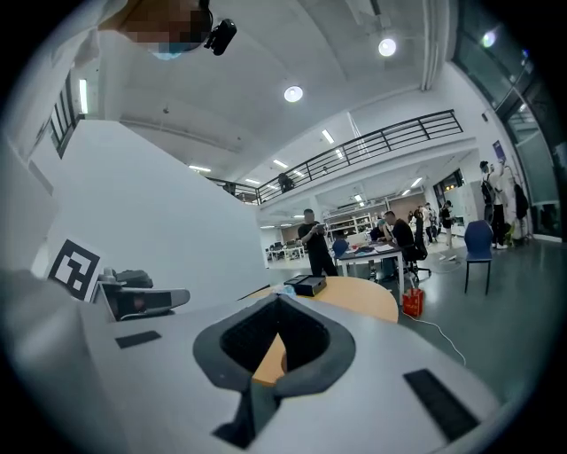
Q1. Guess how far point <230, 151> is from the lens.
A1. 508.6 cm.

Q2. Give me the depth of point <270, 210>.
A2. 499.8 cm.

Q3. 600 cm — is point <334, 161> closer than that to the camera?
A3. Yes.

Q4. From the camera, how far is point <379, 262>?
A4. 273.2 cm.

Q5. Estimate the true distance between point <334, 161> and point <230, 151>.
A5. 424.4 cm.

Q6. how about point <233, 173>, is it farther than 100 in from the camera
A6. Yes.

